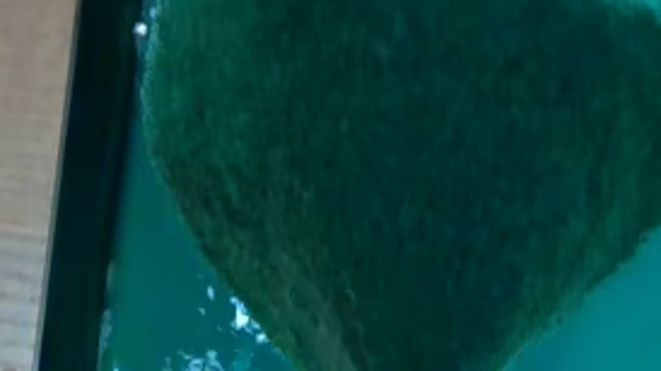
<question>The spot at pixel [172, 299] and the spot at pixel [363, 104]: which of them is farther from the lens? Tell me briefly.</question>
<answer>The spot at pixel [172, 299], I'd say.</answer>
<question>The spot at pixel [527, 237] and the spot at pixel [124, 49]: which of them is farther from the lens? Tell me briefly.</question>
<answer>The spot at pixel [124, 49], I'd say.</answer>
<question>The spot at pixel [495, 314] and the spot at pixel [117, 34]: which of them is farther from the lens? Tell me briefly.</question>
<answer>The spot at pixel [117, 34], I'd say.</answer>
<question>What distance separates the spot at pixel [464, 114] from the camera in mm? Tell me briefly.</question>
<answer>Maybe 82 millimetres.</answer>
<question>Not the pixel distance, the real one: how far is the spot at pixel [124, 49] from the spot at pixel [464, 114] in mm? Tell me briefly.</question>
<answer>Roughly 150 millimetres.</answer>
